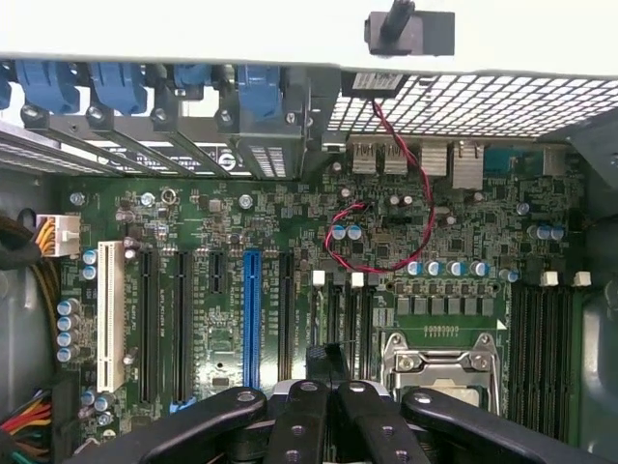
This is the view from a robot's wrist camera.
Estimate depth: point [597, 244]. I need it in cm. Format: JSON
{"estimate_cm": 22.7}
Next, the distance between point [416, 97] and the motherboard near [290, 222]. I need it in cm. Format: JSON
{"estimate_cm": 11.2}
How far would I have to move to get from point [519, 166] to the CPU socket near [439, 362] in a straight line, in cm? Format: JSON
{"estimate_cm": 12.9}
